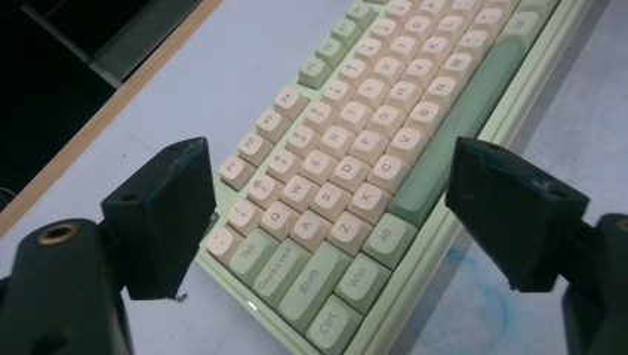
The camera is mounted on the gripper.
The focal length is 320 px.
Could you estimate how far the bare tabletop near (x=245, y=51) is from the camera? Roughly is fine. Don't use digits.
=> Thirty-three centimetres
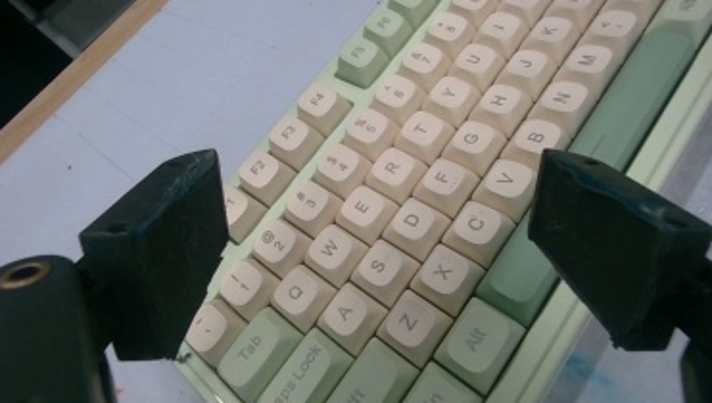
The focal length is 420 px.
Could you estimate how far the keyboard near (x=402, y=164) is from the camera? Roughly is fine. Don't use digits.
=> Fifteen centimetres
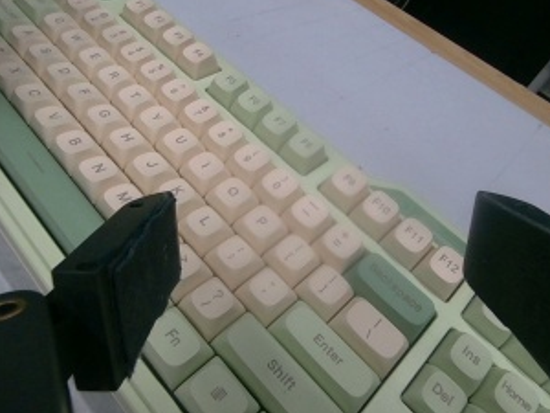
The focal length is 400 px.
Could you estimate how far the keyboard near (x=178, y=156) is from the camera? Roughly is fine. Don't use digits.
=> Eighteen centimetres
